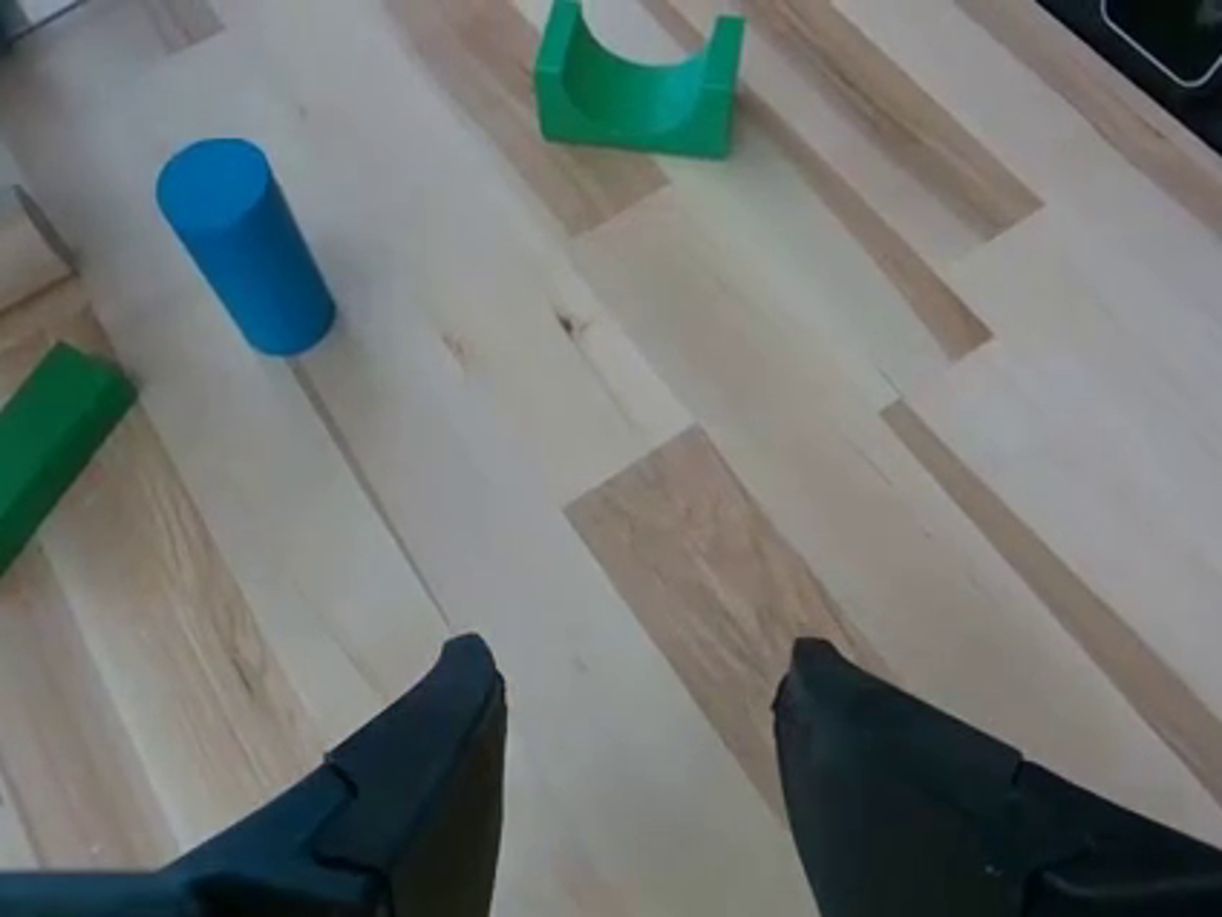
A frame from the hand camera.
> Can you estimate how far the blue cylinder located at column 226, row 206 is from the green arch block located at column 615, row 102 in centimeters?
13.1 cm
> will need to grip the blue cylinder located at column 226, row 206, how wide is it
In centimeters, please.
2.7 cm
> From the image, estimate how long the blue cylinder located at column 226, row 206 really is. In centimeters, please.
6.4 cm
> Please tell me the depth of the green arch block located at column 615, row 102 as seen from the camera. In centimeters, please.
29.4 cm
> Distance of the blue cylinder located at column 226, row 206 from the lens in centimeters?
23.0 cm
